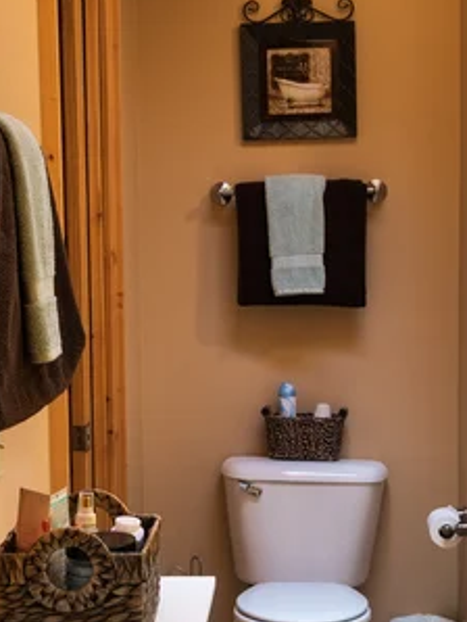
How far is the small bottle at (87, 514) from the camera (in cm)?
147.2
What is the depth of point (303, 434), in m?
3.02
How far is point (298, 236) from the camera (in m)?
2.98
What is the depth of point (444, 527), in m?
2.87
